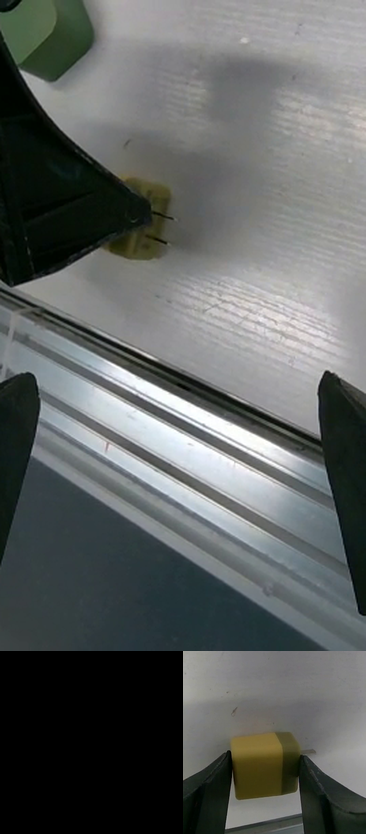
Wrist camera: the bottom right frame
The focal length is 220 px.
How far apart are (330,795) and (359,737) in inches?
4.71

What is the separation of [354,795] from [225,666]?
100 mm

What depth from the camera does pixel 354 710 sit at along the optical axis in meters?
0.17

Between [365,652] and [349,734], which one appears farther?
[349,734]

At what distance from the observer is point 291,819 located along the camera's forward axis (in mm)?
213

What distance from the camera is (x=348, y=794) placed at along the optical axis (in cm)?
8.2

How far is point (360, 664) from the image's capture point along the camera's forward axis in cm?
15.2

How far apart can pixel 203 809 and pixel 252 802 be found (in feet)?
0.35

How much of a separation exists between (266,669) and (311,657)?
31 millimetres

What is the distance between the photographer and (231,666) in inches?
5.06

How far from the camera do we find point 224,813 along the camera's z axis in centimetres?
11.9

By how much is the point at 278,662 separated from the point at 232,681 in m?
0.03

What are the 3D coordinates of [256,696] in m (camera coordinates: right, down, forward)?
(-0.012, -0.030, 0.142)

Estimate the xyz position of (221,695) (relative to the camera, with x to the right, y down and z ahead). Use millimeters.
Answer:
(-33, -29, 135)

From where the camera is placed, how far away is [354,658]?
14.9cm

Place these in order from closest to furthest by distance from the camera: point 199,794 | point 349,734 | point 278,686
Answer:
point 199,794, point 278,686, point 349,734

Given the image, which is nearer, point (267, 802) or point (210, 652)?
point (210, 652)

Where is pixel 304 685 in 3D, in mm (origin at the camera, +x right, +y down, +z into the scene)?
(21, -40, 148)

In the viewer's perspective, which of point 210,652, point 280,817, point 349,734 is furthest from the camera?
point 280,817

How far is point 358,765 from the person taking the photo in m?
0.20

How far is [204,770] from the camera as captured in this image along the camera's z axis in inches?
4.37

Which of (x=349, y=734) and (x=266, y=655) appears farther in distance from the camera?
(x=349, y=734)

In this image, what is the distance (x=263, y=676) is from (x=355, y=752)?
10.9cm
